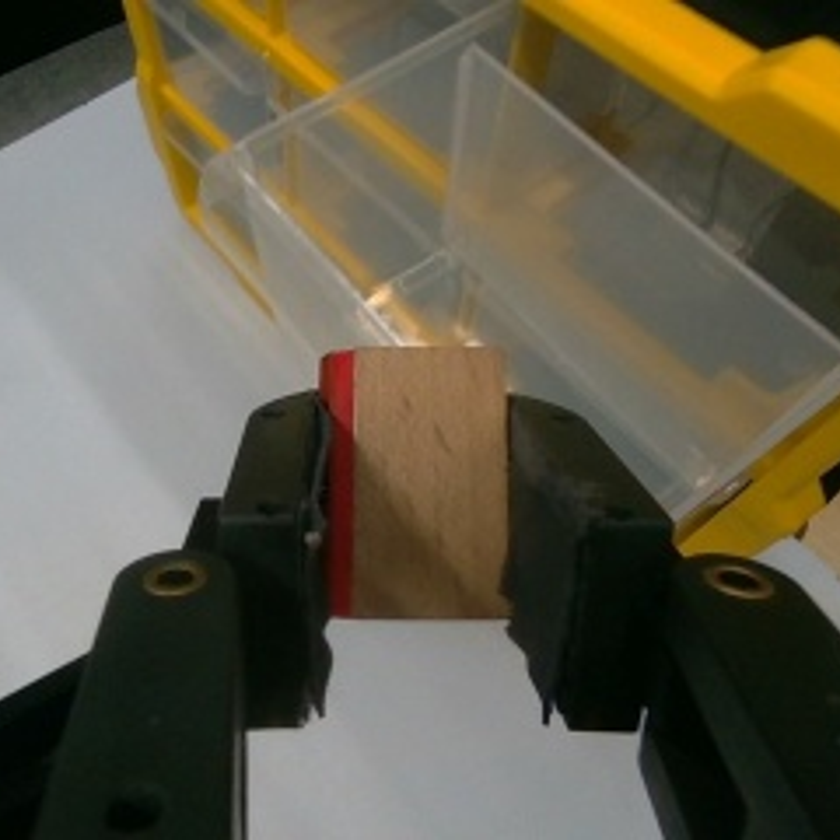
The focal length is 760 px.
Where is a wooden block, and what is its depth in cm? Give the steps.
Location: (414, 397)
Edges: (414, 348), (414, 617)
Size in pixels = 617 − 348 = 269 px
Actual size ≈ 3.4 cm
Depth = focal length × actual size / size in pixels = 760 × 3.4 / 269 = 9.6 cm
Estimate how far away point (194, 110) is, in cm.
41.2
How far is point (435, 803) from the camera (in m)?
0.37
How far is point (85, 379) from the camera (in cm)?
48.3
